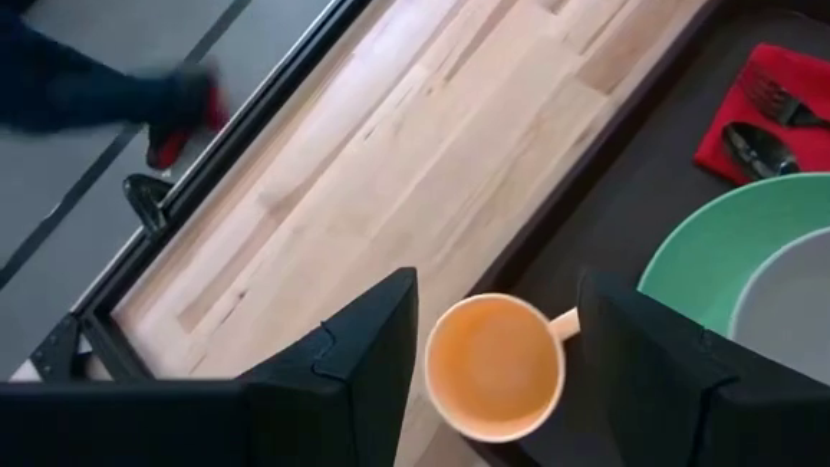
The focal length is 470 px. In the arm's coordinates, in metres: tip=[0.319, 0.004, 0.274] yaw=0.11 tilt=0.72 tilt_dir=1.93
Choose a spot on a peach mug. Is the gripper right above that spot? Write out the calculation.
Peach mug: at (491, 364)
Spot straight below the gripper: (546, 344)
Gap right in the image: about -0.037 m
Gap up in the image: about -0.010 m
Image right, in the arm's axes = (cos(yaw), sin(yaw)) = (cos(0.11), sin(0.11)) = (0.994, 0.110)
Image up, in the arm's axes = (-sin(yaw), cos(yaw)) = (-0.110, 0.994)
Move = gap right * image right + gap up * image up = -0.037 * (0.994, 0.110) + (-0.010) * (-0.110, 0.994) = (-0.036, -0.014) m
Goal = tip + move = (0.319, 0.004) + (-0.036, -0.014) = (0.283, -0.010) m
Length of the move = sqrt((-0.036)^2 + (-0.014)^2) = 0.039 m
Lined up (within 0.02 m)? 0.039 >= 0.02, so no
